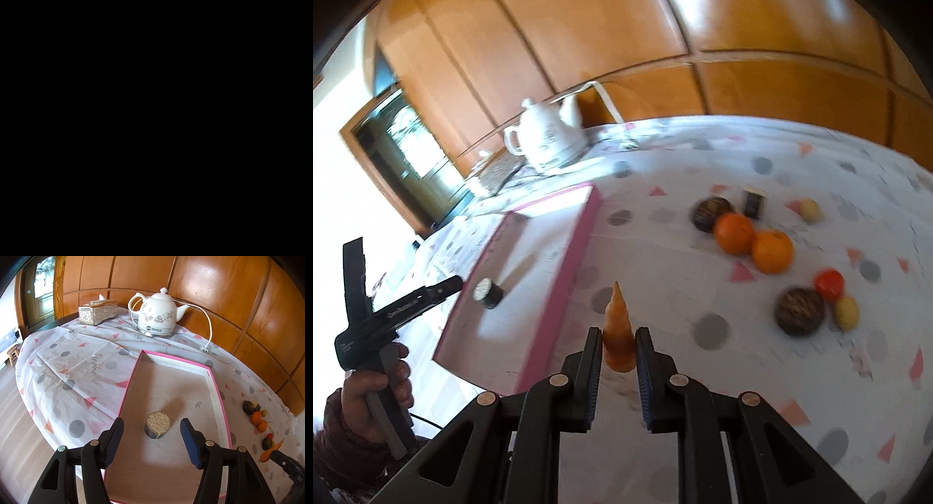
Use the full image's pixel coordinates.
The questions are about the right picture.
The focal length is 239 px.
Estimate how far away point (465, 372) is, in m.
0.233
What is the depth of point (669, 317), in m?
0.194
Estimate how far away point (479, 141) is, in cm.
83.2
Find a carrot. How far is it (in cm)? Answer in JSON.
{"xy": [618, 329], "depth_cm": 11.1}
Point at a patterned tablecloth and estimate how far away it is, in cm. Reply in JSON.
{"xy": [700, 295], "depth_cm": 19.6}
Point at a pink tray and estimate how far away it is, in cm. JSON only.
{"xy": [580, 241], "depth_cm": 27.8}
